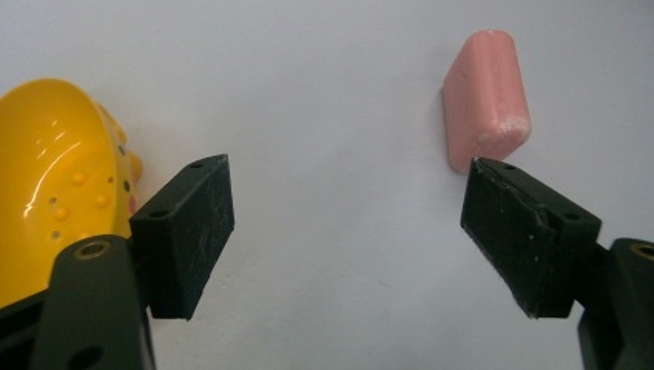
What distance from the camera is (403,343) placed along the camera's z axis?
185 millimetres

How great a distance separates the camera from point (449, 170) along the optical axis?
226mm

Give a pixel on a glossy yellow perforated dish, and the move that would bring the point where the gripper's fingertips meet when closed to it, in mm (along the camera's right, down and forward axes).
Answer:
[47, 185], offset (-161, 5, 78)

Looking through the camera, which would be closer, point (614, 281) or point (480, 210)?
point (614, 281)

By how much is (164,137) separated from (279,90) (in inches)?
3.44

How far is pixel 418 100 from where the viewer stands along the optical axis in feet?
0.808

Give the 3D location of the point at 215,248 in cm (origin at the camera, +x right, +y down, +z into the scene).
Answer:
(-3.2, 1.8, 9.4)

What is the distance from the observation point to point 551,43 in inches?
10.57

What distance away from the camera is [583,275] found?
0.072m

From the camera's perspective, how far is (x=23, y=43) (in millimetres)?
255

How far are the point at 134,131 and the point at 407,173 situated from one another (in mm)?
189

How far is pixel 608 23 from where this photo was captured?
27.8 cm

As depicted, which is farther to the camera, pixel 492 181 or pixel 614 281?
pixel 492 181

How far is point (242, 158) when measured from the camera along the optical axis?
22.5 centimetres

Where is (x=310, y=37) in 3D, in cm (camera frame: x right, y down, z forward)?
(-1.3, -11.8, 26.6)

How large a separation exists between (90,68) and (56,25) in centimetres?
5.6

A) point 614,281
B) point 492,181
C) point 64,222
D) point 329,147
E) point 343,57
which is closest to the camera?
point 614,281

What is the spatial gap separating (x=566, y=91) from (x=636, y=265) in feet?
0.793
